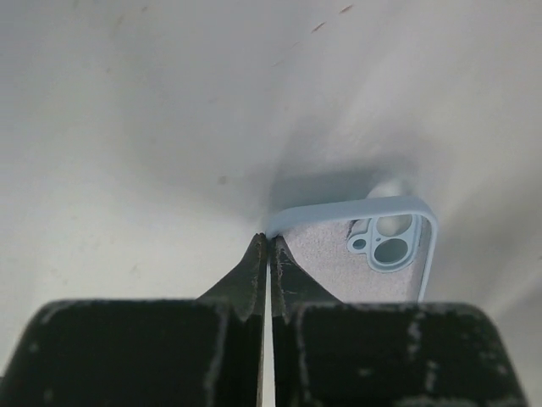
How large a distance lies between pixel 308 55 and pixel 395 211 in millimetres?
75

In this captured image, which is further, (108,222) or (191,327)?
(108,222)

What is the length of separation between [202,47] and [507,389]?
0.403ft

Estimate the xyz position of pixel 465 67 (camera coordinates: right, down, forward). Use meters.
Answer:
(0.074, -0.051, 0.124)

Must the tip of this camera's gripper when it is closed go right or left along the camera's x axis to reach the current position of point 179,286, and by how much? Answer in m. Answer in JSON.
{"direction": "left", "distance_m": 0.047}

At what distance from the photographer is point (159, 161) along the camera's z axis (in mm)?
138

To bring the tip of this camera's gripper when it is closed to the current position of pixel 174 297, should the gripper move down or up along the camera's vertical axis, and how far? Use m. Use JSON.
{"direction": "down", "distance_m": 0.034}

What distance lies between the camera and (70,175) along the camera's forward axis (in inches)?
5.47

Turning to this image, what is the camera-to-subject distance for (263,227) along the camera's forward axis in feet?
0.514

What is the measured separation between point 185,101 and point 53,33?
0.157 ft

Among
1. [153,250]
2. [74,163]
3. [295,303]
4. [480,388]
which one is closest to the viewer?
[480,388]

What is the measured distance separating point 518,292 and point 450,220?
0.077 metres

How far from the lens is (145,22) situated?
11.2cm

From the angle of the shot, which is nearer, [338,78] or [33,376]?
[33,376]

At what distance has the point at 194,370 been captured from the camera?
1.16 inches

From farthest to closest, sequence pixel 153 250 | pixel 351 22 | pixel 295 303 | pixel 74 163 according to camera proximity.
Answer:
pixel 153 250 > pixel 74 163 > pixel 351 22 > pixel 295 303

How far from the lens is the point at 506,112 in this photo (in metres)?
0.133

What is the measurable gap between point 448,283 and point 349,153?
0.336 feet

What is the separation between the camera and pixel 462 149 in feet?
0.465

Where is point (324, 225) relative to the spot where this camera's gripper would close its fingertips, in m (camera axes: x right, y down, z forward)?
(0.026, -0.007, 0.002)

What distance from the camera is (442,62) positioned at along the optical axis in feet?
0.404

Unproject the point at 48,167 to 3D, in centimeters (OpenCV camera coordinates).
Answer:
(-9.4, -1.4, 13.7)

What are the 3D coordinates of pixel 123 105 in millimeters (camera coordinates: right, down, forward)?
(-57, -37, 126)

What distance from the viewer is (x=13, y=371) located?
2.9 centimetres

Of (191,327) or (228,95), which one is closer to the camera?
(191,327)

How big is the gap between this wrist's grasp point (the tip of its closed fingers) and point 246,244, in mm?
16

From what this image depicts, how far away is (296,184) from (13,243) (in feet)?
0.450
